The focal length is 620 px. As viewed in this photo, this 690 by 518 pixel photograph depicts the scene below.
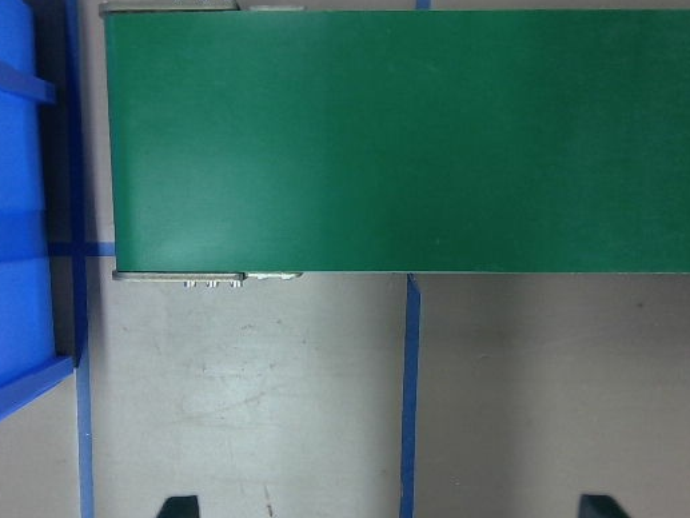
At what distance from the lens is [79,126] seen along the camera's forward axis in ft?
1.429

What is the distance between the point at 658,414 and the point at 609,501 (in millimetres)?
354

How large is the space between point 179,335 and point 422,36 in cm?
26.0

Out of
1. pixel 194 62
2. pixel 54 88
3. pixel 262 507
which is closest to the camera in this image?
pixel 194 62

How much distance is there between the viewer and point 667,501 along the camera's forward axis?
44.9 cm

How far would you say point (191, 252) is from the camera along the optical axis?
1.218ft

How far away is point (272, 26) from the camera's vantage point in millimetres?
360

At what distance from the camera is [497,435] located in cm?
44.8

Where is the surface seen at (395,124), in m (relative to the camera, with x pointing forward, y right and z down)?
(0.363, 0.029, -0.078)

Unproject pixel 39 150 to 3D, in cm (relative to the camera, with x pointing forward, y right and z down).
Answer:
(42.9, -21.0, -7.5)

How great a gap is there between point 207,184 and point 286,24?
102mm

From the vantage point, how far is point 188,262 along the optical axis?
37.1 cm

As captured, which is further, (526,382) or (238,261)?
(526,382)

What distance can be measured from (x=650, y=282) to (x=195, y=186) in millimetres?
317

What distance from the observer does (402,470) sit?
45.1cm

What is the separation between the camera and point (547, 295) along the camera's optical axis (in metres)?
0.439

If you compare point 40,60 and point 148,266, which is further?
point 40,60

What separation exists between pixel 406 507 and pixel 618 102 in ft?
1.023

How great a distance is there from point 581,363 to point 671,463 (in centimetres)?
10.3

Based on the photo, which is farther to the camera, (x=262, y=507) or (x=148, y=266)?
(x=262, y=507)

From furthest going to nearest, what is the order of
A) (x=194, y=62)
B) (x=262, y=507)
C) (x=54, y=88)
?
1. (x=262, y=507)
2. (x=54, y=88)
3. (x=194, y=62)

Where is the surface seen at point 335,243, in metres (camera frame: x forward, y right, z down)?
(0.369, -0.006, -0.009)

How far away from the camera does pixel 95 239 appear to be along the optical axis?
44.2 centimetres
